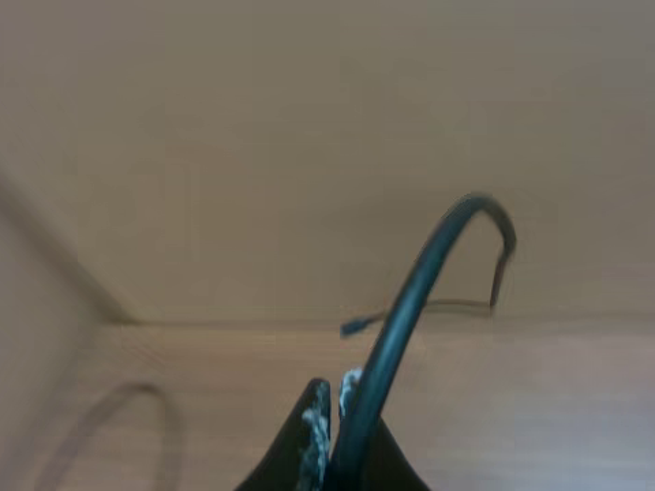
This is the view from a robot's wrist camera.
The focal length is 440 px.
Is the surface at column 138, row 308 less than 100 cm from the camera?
Yep
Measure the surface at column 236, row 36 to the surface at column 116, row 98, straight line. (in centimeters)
About 14.1 cm.
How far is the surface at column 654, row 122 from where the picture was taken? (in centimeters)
It's about 32.3 cm away.
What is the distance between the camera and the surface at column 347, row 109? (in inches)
Estimated at 14.5 in.
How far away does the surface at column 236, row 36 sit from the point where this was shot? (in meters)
Maybe 0.342 m.
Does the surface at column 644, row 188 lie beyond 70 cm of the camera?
Nope
